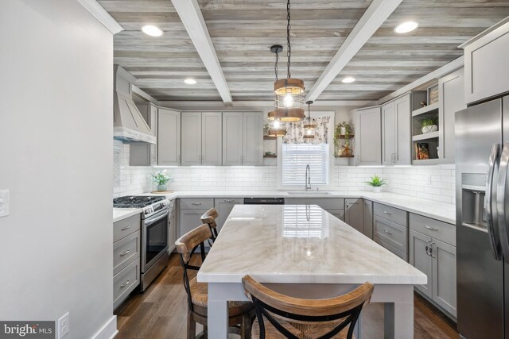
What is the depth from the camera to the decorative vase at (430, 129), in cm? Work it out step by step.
Edge pixels: (421, 130), (437, 127)
Actual span across the line of sight ≈ 19.7 cm
Span in the image = √((437 - 421)² + (130 - 127)²) = 16 px
Focal length ≈ 250 px
Distance = focal length · actual span / span in the image = 250 · 19.7 / 16 = 307.8 cm
